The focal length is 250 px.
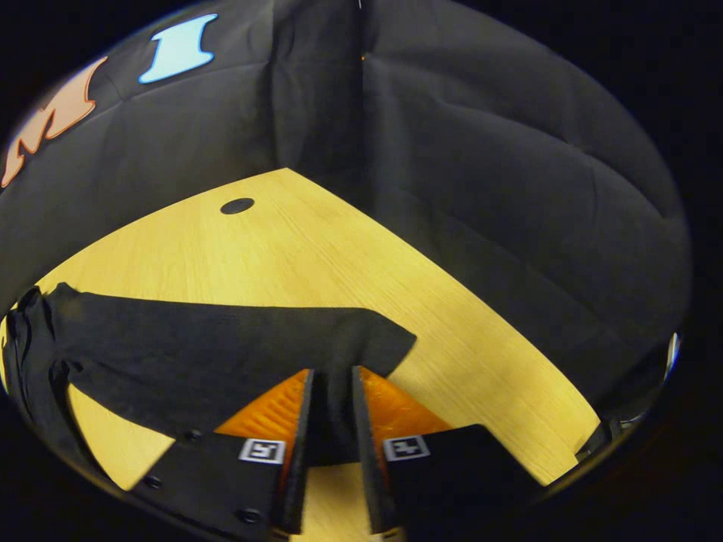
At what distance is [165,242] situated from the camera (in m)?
0.281

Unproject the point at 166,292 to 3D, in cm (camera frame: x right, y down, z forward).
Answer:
(-20.7, 2.1, 20.6)

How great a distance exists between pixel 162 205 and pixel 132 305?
34.2 cm

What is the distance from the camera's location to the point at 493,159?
18.89 inches

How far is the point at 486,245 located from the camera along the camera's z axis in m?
0.610

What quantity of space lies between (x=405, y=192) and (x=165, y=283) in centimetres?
67.3

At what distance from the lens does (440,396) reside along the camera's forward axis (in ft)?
0.476

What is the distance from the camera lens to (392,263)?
25.5 cm

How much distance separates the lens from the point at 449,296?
22.3 cm

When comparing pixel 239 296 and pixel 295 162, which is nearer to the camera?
pixel 239 296

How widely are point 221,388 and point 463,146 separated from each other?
68.7 cm

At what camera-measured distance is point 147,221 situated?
33.8cm

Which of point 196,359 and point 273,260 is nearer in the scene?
point 196,359

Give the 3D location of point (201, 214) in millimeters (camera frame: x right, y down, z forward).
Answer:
(-260, -116, 343)

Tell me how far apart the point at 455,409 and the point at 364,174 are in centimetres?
74.9

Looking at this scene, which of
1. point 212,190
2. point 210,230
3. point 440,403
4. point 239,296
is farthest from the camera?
point 212,190

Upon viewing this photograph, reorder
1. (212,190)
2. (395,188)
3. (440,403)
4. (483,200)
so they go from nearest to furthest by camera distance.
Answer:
(440,403) < (212,190) < (483,200) < (395,188)

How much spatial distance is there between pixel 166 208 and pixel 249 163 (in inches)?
8.50

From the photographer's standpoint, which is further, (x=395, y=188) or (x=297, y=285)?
(x=395, y=188)

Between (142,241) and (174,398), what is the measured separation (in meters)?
0.326

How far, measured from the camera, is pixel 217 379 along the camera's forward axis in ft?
0.438

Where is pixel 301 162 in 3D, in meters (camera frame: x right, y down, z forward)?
(-0.144, -0.327, 0.585)

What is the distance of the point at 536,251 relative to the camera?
1.641 ft
